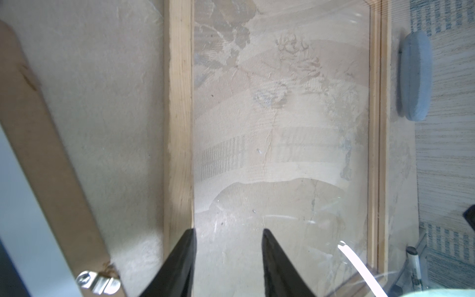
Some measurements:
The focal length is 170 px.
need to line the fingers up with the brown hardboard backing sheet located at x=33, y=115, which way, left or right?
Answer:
left
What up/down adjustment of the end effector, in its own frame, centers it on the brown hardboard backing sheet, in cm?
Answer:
up 6.1
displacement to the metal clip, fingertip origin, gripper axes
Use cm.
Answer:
left 7.5, down 2.8, back 0.7
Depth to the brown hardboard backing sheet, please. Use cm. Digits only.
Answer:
8.5
